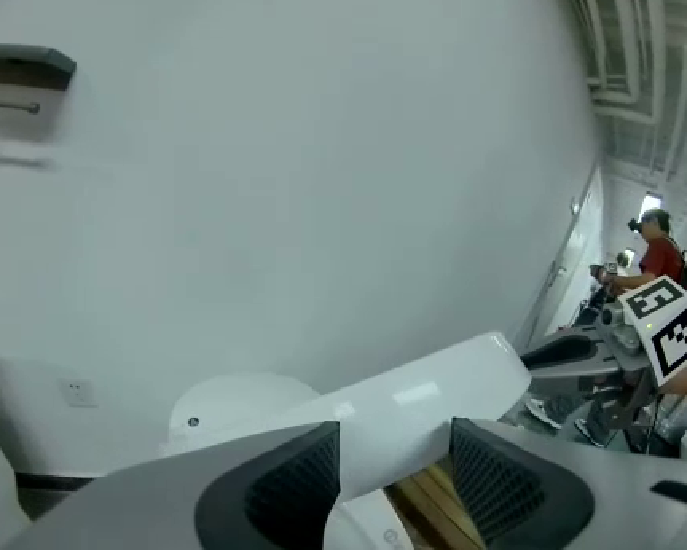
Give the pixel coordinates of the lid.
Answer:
(420,389)

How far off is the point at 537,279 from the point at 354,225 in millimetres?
1634

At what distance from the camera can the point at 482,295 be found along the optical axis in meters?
1.068

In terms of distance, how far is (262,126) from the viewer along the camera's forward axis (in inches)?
17.59

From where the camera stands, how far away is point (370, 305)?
0.738 m

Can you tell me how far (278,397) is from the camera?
21.33 inches

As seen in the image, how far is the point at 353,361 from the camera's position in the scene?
787 mm

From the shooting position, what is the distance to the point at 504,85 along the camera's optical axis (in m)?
0.641

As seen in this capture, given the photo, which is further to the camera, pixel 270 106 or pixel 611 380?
pixel 270 106

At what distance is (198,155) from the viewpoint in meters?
0.416

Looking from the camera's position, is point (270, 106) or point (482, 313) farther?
point (482, 313)

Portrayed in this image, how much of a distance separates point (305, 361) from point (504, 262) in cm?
106.5

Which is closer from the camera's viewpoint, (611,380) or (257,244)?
(611,380)

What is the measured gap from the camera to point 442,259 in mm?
819

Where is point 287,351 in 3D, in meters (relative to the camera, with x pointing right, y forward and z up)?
(-0.158, 0.652, -0.206)

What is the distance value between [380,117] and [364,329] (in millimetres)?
602

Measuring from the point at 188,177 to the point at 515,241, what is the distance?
4.346ft

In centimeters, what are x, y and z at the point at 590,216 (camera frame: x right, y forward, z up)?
(240.2, 161.2, 68.4)
